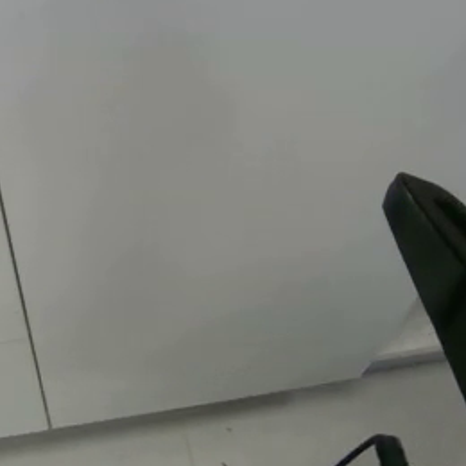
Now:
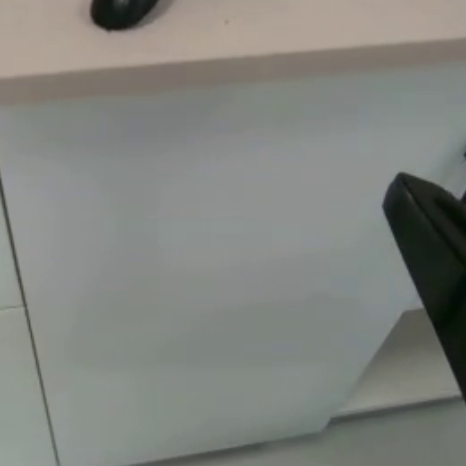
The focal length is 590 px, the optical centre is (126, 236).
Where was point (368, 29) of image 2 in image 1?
out of view
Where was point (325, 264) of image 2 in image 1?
[397, 109]
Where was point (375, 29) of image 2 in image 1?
out of view
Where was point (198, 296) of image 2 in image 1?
[228, 152]
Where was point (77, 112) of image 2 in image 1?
out of view
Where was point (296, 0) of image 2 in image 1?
out of view
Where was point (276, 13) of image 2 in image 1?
out of view
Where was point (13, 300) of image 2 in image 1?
out of view
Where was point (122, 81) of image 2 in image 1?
out of view
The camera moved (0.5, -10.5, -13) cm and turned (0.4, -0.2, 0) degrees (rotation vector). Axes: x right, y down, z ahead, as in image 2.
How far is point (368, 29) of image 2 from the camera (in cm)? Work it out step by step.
Match in image 1: out of view, so can't triangulate
Depth by eye ≈ 33.6 cm
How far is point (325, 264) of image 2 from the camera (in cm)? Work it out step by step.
Match in image 1: (397, 109)
Lens distortion: small
Corrected for the turn = (397, 109) rotated by (-0.4, 0.2, 0) degrees = (399, 113)
Shift in y = 113 - 264 = -151 px
Pixels from centre = 113 - 236 = -123 px
Depth = (focal length × move down - pixels from centre × move ahead) / shift = (590 × (-10.5) - (-123) × (-13)) / (-151) = (-6195 - 1599) / (-151) = -7794 / (-151) = 51.6 cm
